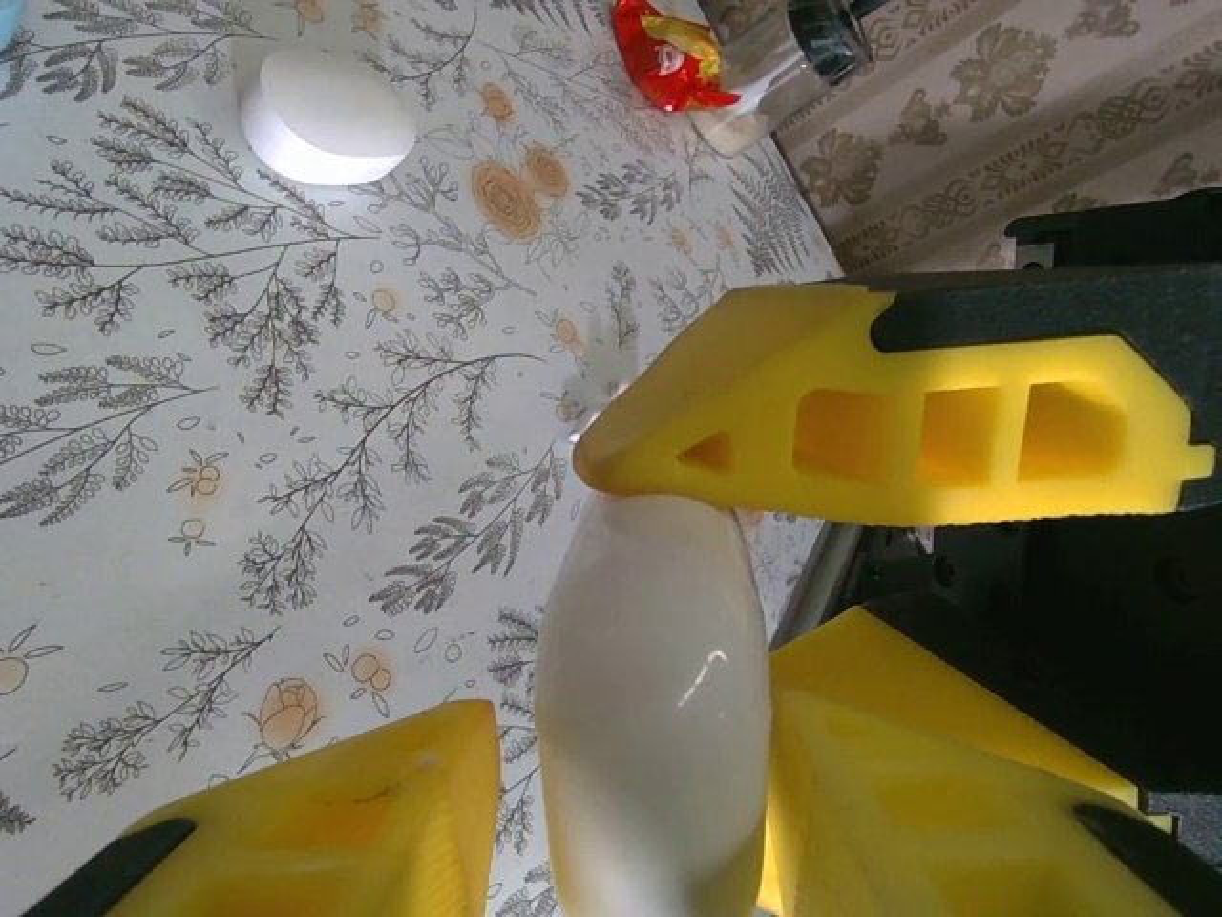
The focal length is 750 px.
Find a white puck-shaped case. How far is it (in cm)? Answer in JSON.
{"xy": [325, 113], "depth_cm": 24.7}
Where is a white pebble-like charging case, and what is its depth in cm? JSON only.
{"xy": [652, 707], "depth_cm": 6.7}
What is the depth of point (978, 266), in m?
0.633
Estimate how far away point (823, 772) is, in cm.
6.8
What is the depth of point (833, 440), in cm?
8.4
